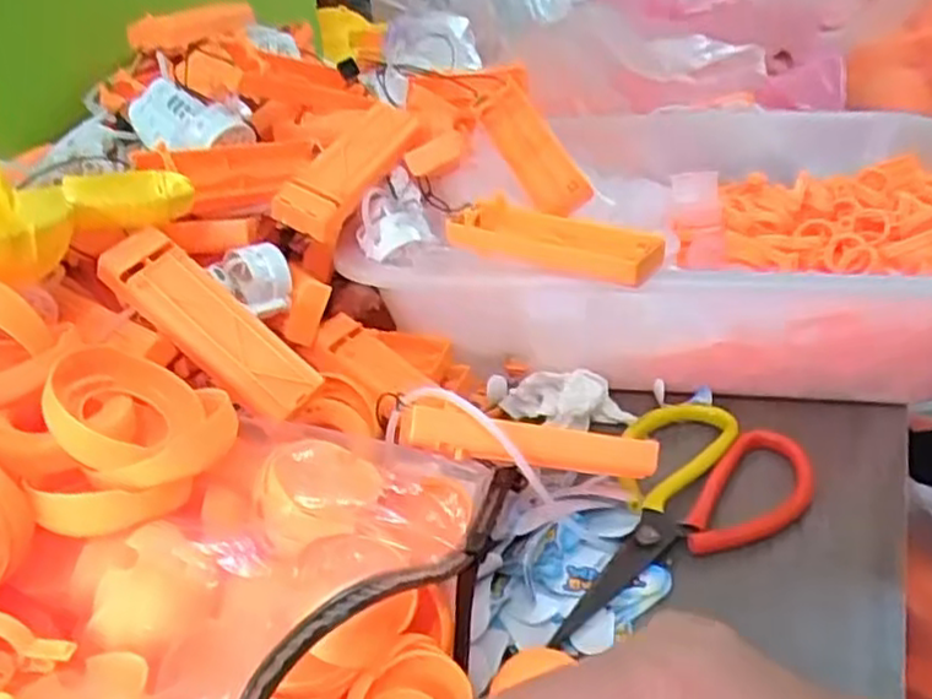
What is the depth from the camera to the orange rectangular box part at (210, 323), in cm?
36.7
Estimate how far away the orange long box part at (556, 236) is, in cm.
41.2
